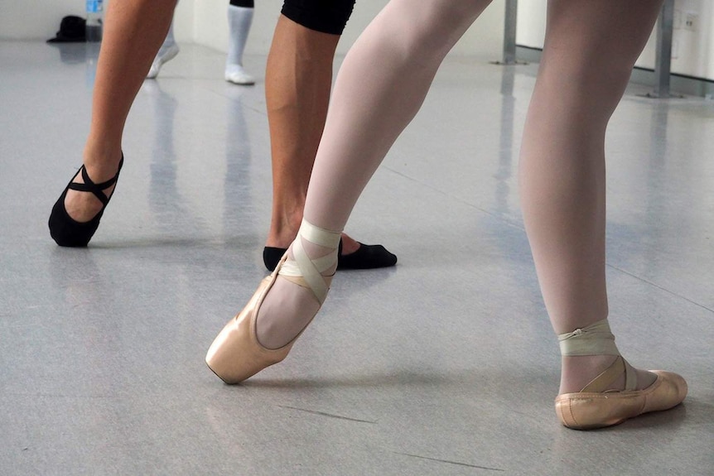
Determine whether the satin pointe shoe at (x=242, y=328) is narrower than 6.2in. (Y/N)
Y.

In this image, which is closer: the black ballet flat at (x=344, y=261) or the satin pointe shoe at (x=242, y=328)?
satin pointe shoe

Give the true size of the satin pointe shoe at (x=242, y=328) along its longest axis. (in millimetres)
233

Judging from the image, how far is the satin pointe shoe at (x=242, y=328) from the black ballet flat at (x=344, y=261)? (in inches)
21.9

